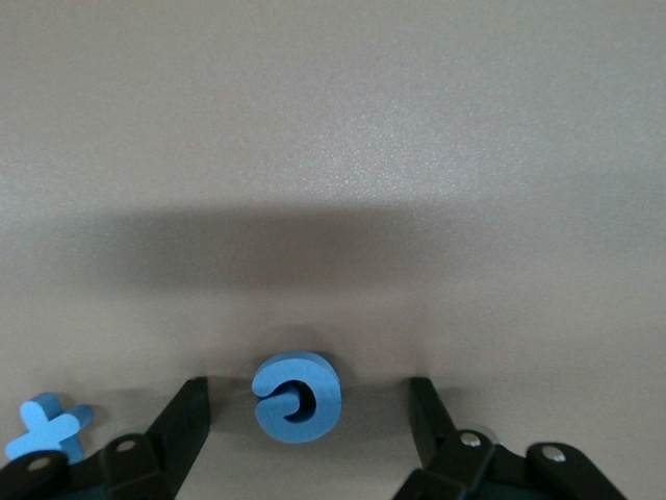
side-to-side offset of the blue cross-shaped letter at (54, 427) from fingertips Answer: It's 89 millimeters left.
